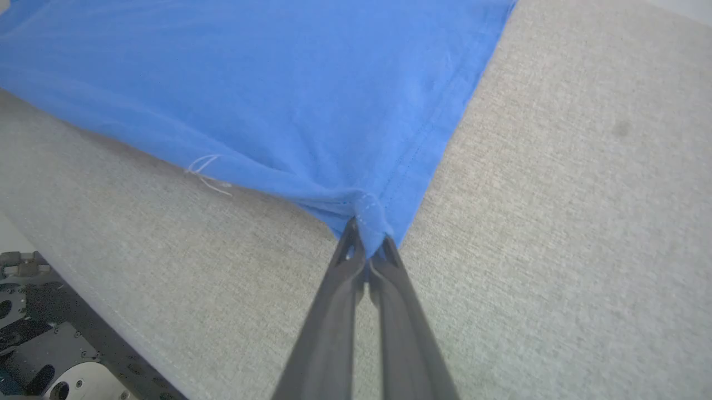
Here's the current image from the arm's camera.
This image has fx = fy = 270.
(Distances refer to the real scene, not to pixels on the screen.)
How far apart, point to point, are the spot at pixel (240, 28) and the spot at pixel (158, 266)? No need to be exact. 17 centimetres
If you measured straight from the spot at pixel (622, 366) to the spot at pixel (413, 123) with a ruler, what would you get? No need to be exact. 16 centimetres
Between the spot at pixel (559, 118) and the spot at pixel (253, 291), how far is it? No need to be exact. 21 centimetres
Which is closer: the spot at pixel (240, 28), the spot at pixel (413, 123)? the spot at pixel (413, 123)
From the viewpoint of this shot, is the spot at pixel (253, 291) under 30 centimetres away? yes
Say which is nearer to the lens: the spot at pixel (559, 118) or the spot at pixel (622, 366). the spot at pixel (622, 366)
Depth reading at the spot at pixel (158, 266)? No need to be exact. 16 centimetres
